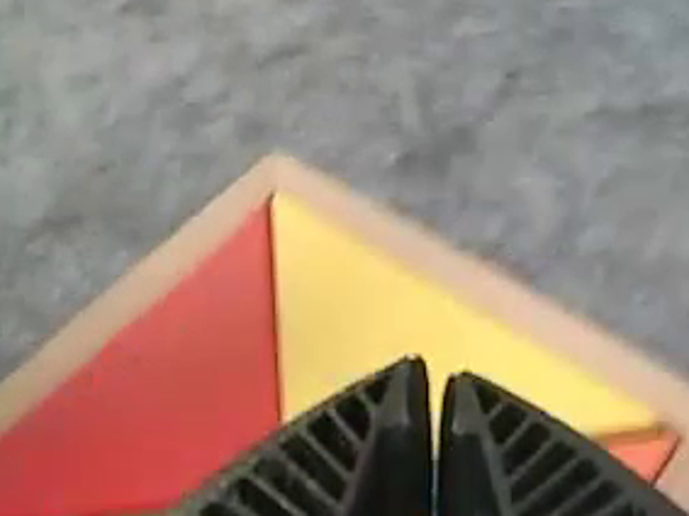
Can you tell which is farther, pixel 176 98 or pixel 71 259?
pixel 176 98

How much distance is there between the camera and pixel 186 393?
210 mm

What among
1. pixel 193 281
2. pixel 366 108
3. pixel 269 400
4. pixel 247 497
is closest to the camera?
pixel 247 497

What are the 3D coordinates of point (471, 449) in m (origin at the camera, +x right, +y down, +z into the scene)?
(0.013, 0.020, 0.114)

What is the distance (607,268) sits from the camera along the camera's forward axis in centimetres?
22.2

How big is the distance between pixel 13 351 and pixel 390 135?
0.297 ft

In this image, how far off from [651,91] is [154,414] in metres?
0.13

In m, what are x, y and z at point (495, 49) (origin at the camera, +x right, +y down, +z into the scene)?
(0.037, -0.052, 0.267)

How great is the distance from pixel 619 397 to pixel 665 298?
0.03 metres

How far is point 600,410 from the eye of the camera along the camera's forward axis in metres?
0.20

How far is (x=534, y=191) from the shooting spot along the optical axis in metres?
0.24

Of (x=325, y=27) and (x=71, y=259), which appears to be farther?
(x=325, y=27)

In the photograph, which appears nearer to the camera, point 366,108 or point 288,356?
point 288,356

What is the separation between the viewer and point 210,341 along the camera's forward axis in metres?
0.22

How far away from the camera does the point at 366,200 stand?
0.796 ft

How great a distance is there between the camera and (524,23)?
0.895 ft

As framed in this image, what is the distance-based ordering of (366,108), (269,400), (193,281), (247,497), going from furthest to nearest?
(366,108) > (193,281) > (269,400) > (247,497)

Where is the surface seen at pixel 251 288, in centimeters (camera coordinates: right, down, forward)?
(-1.8, 0.6, 22.4)

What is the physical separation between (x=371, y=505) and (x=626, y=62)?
0.18 meters

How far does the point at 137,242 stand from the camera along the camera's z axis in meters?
0.24

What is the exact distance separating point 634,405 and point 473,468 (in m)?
0.09

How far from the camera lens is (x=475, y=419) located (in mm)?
115

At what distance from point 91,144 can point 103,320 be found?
52 millimetres
